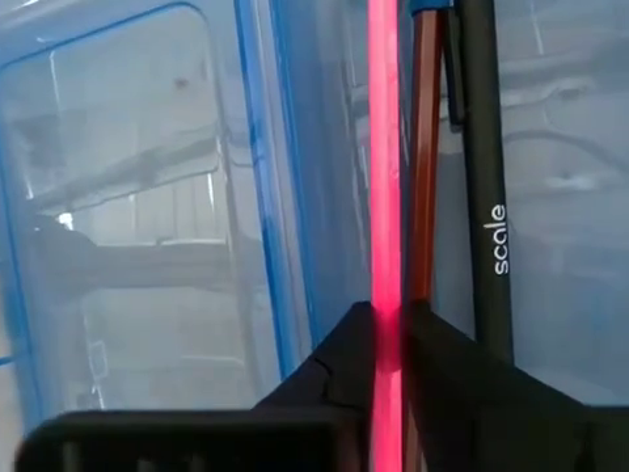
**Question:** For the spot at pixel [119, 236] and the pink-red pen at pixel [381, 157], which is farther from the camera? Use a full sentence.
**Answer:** Seen from the camera, of the spot at pixel [119, 236] and the pink-red pen at pixel [381, 157] the further one is the spot at pixel [119, 236].

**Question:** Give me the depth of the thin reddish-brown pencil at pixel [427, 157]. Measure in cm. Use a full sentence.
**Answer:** The distance from the camera to the thin reddish-brown pencil at pixel [427, 157] is 11.3 cm.

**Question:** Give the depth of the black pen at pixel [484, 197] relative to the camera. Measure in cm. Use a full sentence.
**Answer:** From where the picture was taken, the black pen at pixel [484, 197] is about 11.2 cm away.

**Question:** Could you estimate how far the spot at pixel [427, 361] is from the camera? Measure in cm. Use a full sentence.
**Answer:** The distance from the camera to the spot at pixel [427, 361] is 7.9 cm.

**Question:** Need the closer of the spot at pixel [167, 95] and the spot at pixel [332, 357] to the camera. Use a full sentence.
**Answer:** Checking the spot at pixel [167, 95] against the spot at pixel [332, 357], the one with less depth is the spot at pixel [332, 357].

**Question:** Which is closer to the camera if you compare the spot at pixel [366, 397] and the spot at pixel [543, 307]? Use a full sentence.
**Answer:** For the spot at pixel [366, 397] versus the spot at pixel [543, 307], closer to the camera is the spot at pixel [366, 397].

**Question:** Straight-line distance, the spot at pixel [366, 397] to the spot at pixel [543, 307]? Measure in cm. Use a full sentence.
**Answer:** The straight-line distance between the spot at pixel [366, 397] and the spot at pixel [543, 307] is 7.9 cm.

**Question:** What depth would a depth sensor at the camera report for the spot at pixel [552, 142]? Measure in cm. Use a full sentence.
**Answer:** Looking through the camera, the spot at pixel [552, 142] is about 11.2 cm away.

